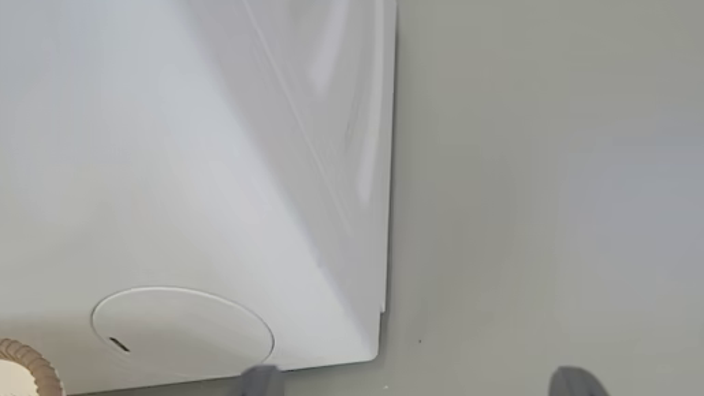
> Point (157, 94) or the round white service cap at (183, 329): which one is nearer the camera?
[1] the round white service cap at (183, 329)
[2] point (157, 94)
[2] point (157, 94)
